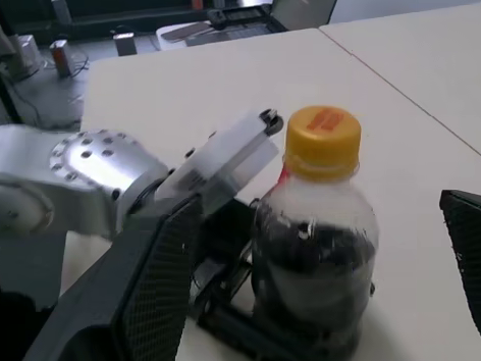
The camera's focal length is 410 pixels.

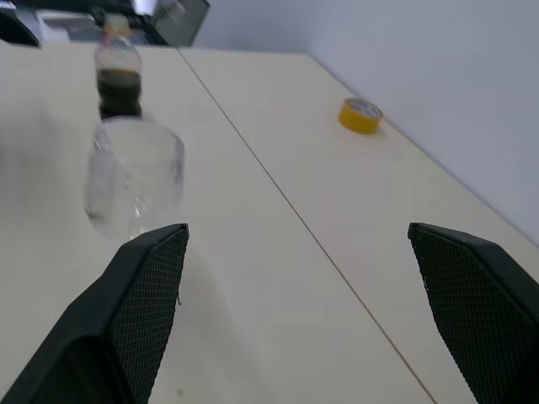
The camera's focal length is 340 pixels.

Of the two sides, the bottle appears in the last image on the left.
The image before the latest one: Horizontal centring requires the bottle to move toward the left.
